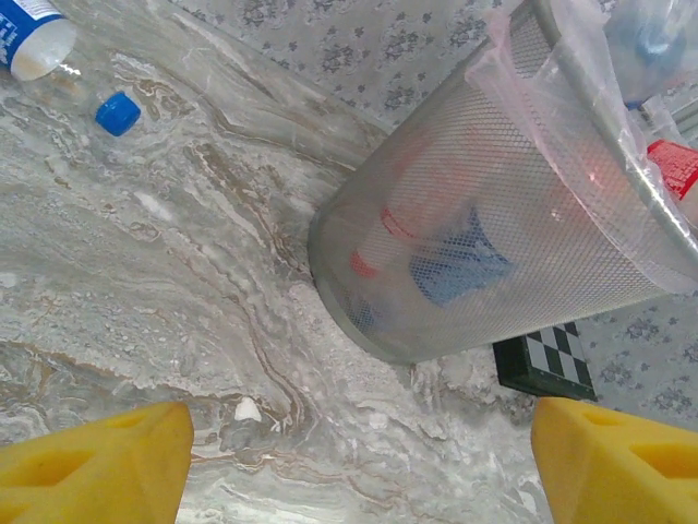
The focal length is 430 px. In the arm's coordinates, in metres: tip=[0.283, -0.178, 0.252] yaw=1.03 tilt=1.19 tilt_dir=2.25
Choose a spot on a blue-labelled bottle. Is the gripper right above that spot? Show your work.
Blue-labelled bottle: pixel (45, 51)
Spot straight below the gripper: (93, 505)
Gap right in the picture ≈ -0.129 m
Gap up in the picture ≈ 0.264 m
Picture right, in the arm's axes = (cos(yaw), sin(yaw)) = (cos(1.03), sin(1.03)) = (0.515, 0.857)
Picture up, in the arm's axes = (-sin(yaw), cos(yaw)) = (-0.857, 0.515)
Move = gap right × picture right + gap up × picture up = -0.129 × (0.515, 0.857) + 0.264 × (-0.857, 0.515) = (-0.293, 0.025) m
Target = tip + move = (0.283, -0.178) + (-0.293, 0.025) = (-0.010, -0.153) m
Length of the move = √((-0.293)² + 0.025²) = 0.294 m
Lined up (within 0.02 m)? 0.294 ≥ 0.02, so no
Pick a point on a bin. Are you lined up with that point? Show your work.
Bin: pixel (459, 245)
Spot straight below the gripper: (93, 505)
Gap right in the picture ≈ 0.153 m
Gap up in the picture ≈ 0.164 m
Picture right, in the arm's axes = (cos(yaw), sin(yaw)) = (cos(1.03), sin(1.03)) = (0.515, 0.857)
Picture up, in the arm's axes = (-sin(yaw), cos(yaw)) = (-0.857, 0.515)
Move = gap right × picture right + gap up × picture up = 0.153 × (0.515, 0.857) + 0.164 × (-0.857, 0.515) = (-0.062, 0.216) m
Target = tip + move = (0.283, -0.178) + (-0.062, 0.216) = (0.221, 0.038) m
Length of the move = √((-0.062)² + 0.216²) = 0.225 m
Lined up (within 0.02 m)? 0.225 ≥ 0.02, so no
